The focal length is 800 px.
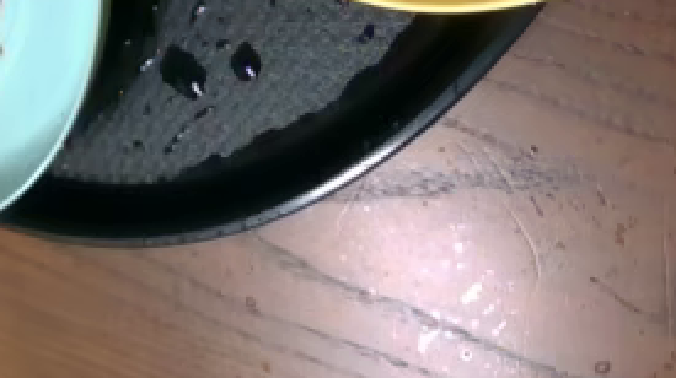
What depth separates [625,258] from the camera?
22.8 centimetres

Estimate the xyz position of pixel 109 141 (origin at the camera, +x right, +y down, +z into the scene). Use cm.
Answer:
(-7.9, -1.6, 27.0)

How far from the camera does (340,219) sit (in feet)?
0.84

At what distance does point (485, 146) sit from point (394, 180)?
29 millimetres

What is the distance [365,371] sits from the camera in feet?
0.89

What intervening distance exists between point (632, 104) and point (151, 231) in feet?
0.48

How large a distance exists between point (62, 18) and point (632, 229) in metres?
0.18

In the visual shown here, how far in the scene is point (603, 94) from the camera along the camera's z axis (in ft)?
0.71

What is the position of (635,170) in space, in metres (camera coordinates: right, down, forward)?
(0.077, -0.004, 0.219)

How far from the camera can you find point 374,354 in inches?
10.56

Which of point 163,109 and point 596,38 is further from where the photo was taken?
point 163,109

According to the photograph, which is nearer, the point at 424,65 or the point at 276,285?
the point at 424,65

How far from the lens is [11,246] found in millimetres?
311

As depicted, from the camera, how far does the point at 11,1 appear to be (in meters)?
0.25

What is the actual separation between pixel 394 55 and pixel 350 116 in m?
0.02

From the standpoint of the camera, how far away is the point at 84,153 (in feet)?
0.91

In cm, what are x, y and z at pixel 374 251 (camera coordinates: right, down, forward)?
(1.1, 2.0, 25.5)

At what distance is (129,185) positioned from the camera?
10.75 inches

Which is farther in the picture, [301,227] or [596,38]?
[301,227]

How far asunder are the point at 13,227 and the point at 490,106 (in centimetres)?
16.9

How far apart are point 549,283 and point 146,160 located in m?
0.14
